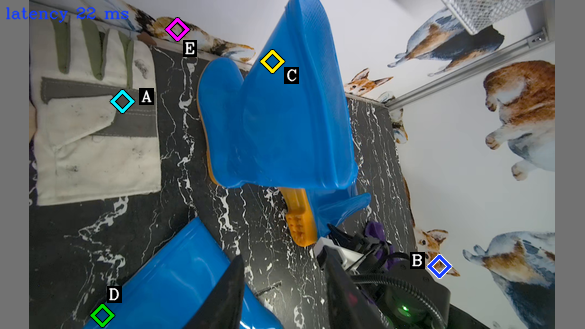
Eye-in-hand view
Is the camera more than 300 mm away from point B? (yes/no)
Yes.
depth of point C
About 186 mm.
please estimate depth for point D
222 mm from the camera.
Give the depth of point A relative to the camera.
Roughly 287 mm.
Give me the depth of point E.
About 348 mm from the camera.
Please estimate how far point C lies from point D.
It's about 343 mm.
